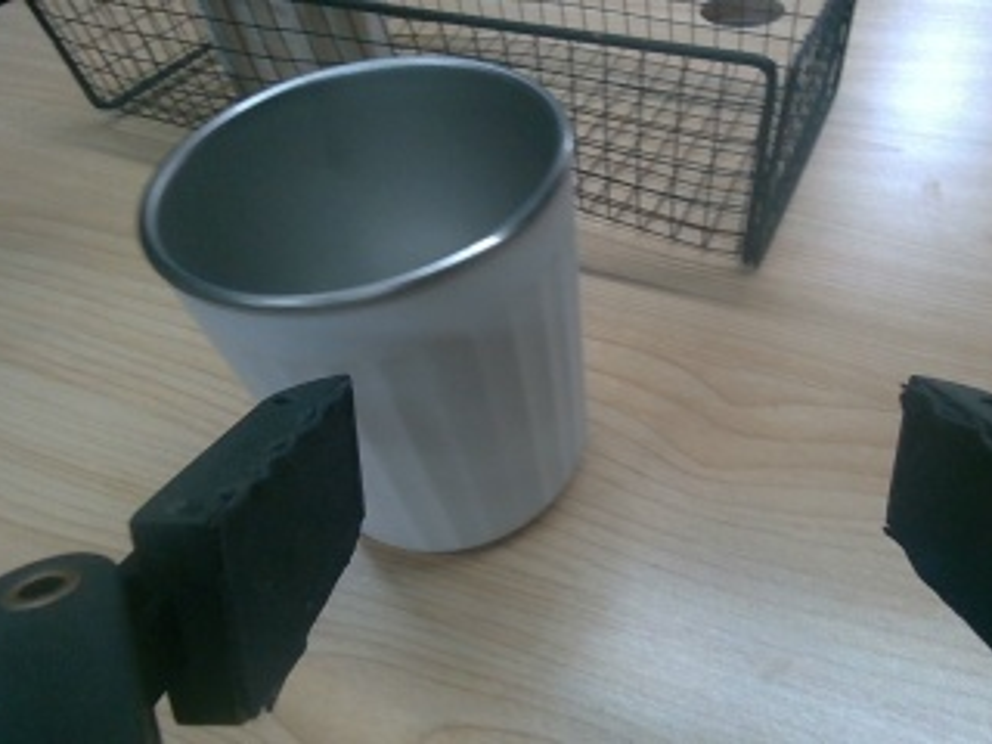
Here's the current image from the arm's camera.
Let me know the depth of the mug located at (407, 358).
122 mm
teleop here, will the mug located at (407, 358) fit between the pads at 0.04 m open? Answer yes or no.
no
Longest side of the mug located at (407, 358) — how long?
119 mm
